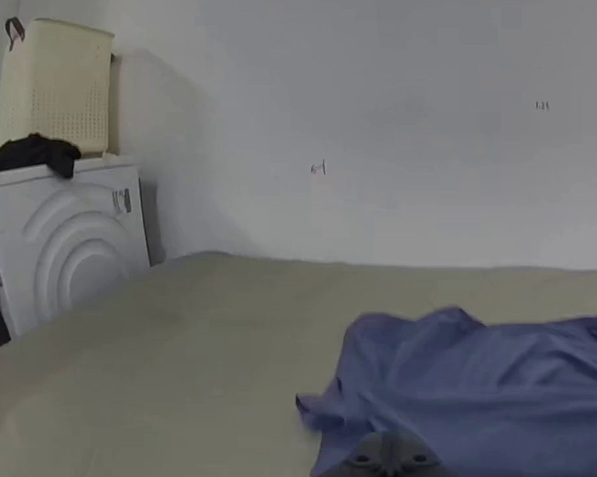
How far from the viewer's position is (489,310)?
0.604 meters

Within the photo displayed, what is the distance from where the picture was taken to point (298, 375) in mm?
464

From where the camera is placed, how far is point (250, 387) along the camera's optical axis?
44.4 cm

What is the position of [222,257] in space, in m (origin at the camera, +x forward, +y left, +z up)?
(1.122, 0.232, -0.054)

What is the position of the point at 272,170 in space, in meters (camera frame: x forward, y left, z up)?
(1.161, 0.085, 0.213)

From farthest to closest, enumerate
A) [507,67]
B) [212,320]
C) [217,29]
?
[217,29], [507,67], [212,320]

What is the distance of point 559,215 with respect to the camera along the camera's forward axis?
2.858 feet

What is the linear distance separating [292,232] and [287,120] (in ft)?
1.128

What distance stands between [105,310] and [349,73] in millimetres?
879

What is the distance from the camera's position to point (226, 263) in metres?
1.052

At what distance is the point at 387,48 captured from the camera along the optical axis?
0.972m

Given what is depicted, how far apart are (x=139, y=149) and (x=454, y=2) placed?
1.167m

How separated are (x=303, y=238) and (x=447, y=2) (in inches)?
32.89

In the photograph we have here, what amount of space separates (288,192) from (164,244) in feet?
1.792

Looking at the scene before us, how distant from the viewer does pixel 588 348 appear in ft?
1.295

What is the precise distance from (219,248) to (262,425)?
95.8 cm

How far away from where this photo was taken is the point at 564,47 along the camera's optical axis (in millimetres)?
781

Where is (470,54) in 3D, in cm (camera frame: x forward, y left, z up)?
(88.9, -44.4, 53.5)

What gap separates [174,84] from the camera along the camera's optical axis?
1243 millimetres

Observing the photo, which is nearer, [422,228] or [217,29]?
[422,228]

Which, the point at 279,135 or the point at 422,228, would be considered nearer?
the point at 422,228

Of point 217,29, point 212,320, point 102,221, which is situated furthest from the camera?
point 217,29

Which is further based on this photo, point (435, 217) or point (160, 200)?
point (160, 200)
